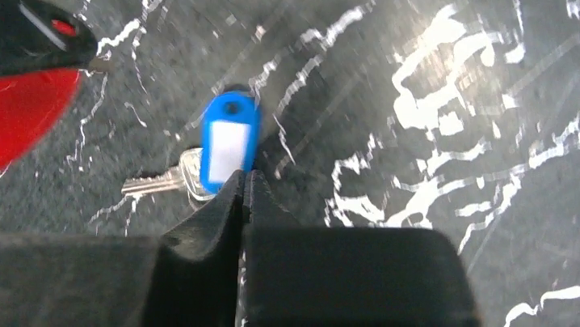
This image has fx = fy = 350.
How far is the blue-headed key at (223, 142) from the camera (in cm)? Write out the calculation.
Physical size ≈ 2.4 cm
Opposite edges: (201, 142), (257, 144)
Size in pixels = √((257 - 201)² + (144 - 142)²) = 56 px
Depth = focal length · physical size / size in pixels = 350 · 2.4 / 56 = 15.0 cm
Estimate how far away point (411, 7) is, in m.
0.121
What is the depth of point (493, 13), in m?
0.115
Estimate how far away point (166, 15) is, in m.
0.142
